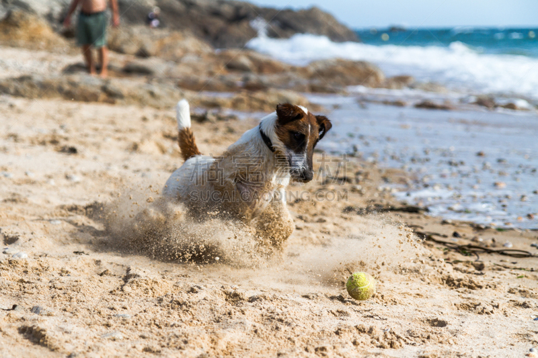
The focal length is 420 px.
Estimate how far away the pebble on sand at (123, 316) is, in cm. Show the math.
Edges: (113, 316), (131, 316)
Physical size ≈ 12.4 cm
Size in the image = 131 − 113 = 18 px
Depth = focal length × physical size ÷ size in the image = 420 × 12.4 ÷ 18 = 289.3 cm
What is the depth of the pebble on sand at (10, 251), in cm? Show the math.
Edges: (2, 251), (17, 251)
Physical size ≈ 13.3 cm
Size in the image = 17 − 2 = 15 px
Depth = focal length × physical size ÷ size in the image = 420 × 13.3 ÷ 15 = 372.4 cm
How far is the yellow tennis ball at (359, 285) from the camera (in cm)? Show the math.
Edges: (346, 285), (375, 285)
Physical size ≈ 25.4 cm
Size in the image = 375 − 346 = 29 px
Depth = focal length × physical size ÷ size in the image = 420 × 25.4 ÷ 29 = 367.9 cm
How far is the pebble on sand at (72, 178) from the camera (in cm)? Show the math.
Edges: (65, 176), (80, 180)
Physical size ≈ 22.8 cm
Size in the image = √((80 − 65)² + (180 − 176)²) = 16 px
Depth = focal length × physical size ÷ size in the image = 420 × 22.8 ÷ 16 = 598.5 cm
